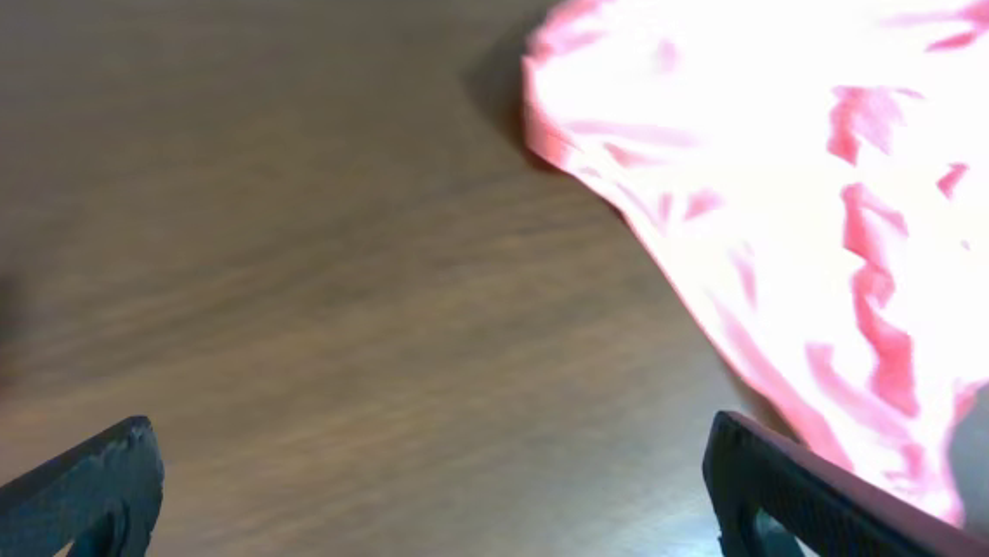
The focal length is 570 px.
the pink fabric seen at (757, 77) depth (inches):
16
jaw alignment to the pink fabric seen at (757, 77) (inches):
9 right, 0 up
